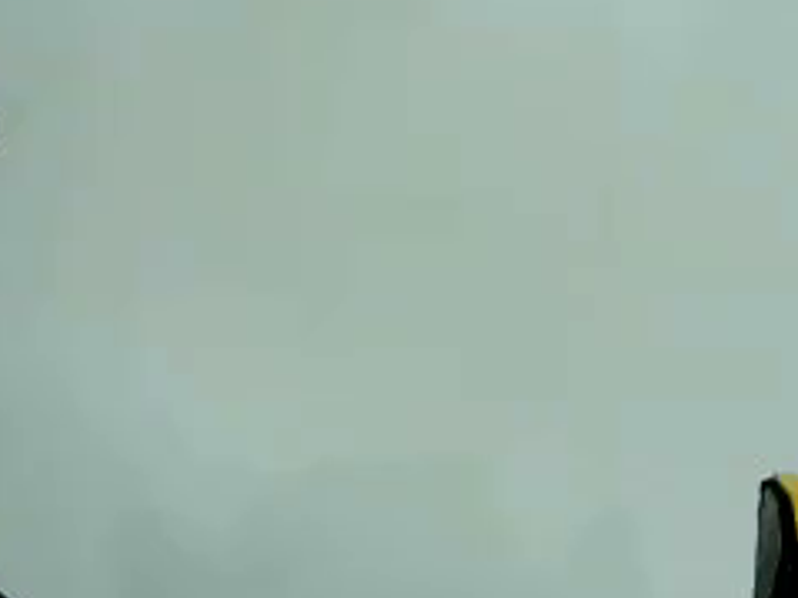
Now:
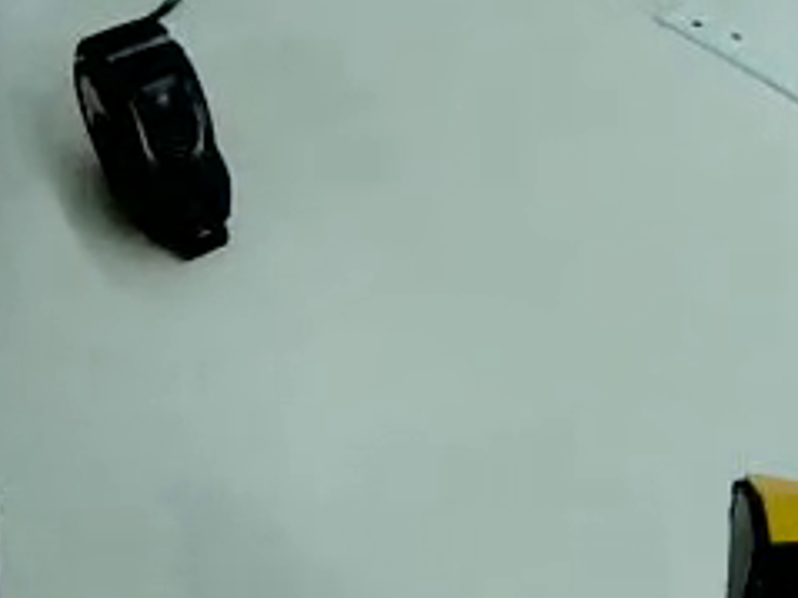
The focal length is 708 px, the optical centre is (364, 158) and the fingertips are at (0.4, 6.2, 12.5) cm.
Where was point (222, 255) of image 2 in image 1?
out of view
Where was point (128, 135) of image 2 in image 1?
out of view
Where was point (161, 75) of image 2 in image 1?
out of view
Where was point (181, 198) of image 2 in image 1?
out of view
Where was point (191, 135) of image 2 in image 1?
out of view
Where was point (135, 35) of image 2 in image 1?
out of view
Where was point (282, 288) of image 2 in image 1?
[48, 172]
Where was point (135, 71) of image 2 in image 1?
out of view
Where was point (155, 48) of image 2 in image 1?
out of view
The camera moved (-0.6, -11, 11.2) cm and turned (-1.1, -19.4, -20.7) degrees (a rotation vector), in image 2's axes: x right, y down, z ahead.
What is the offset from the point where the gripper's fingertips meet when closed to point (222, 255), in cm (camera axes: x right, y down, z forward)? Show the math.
In image 1: out of view, so can't triangulate
Depth by eye ~ 31.7 cm
Right of the camera ~ -6.5 cm
Down from the camera ~ 4.4 cm
Offset = (right, down, depth) - fingertips = (-6.5, 4.4, 31.7) - (0.4, 6.2, 12.5) = (-6.9, -1.8, 19.2) cm
Between the fingers? no
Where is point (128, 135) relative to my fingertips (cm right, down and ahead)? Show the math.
In image 1: out of view, so can't triangulate
Depth by eye ~ 29.2 cm
Right of the camera ~ -10.1 cm
Down from the camera ~ -1.0 cm
Offset = (right, down, depth) - fingertips = (-10.1, -1.0, 29.2) - (0.4, 6.2, 12.5) = (-10.5, -7.2, 16.7) cm
Between the fingers? no
